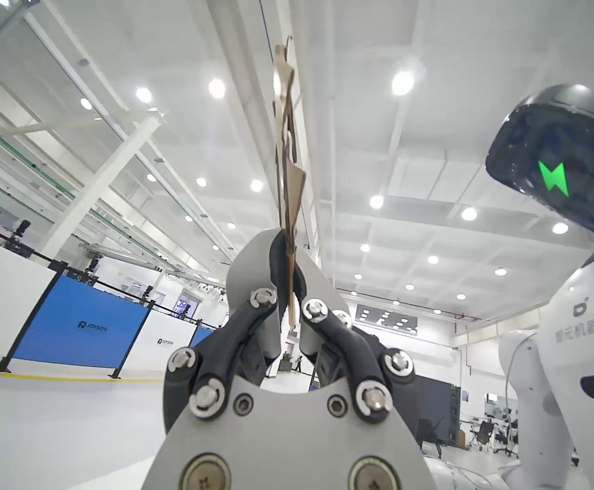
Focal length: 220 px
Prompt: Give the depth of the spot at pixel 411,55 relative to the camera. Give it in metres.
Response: Roughly 5.396 metres from the viewpoint.

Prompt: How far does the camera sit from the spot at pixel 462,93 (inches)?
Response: Depth: 220.4 inches.

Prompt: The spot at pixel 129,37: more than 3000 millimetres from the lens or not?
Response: yes

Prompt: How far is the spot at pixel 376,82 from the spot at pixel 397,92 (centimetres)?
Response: Somewhere around 66.5 centimetres.

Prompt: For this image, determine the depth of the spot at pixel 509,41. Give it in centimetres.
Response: It's about 435.5 centimetres away.

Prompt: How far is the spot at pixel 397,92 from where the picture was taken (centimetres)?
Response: Approximately 619.5 centimetres.

